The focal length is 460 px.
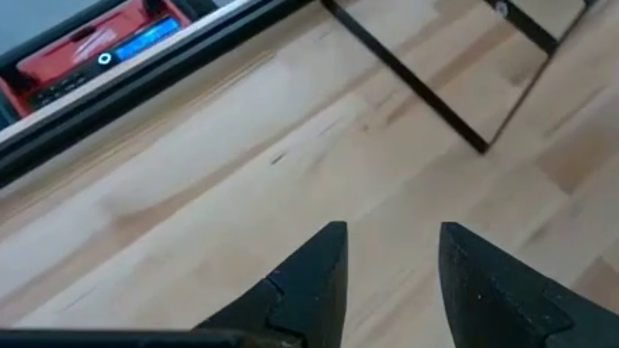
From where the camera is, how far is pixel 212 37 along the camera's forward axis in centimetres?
38.9

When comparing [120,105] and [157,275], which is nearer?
[157,275]

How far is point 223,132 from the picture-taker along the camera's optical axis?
14.49 inches

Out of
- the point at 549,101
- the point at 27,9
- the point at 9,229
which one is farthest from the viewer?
the point at 27,9

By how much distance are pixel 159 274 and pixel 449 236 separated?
274mm

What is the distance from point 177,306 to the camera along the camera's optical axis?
0.32 meters

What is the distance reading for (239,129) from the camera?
368mm

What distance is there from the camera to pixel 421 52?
391mm

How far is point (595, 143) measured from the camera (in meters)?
0.35

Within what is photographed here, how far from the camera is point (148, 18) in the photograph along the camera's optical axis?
39.04 inches

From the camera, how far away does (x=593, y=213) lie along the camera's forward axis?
327 millimetres

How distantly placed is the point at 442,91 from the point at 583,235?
157 millimetres

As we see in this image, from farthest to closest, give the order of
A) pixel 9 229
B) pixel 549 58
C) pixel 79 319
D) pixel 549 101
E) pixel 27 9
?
pixel 27 9, pixel 549 101, pixel 9 229, pixel 79 319, pixel 549 58

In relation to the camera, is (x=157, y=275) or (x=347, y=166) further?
(x=347, y=166)

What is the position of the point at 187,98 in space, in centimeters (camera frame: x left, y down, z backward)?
(9.8, -6.1, -38.1)

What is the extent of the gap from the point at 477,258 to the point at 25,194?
0.36m

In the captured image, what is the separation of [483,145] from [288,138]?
156 mm

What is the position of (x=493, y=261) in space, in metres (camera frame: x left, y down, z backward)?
(-0.033, 0.016, -0.079)

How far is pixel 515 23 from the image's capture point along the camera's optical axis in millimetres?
230

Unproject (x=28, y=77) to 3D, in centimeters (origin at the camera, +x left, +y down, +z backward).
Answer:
(53.9, -18.7, -93.1)

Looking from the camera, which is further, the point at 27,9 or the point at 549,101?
the point at 27,9

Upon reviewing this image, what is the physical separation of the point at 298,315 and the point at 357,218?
0.901 ft

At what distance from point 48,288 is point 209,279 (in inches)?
4.23
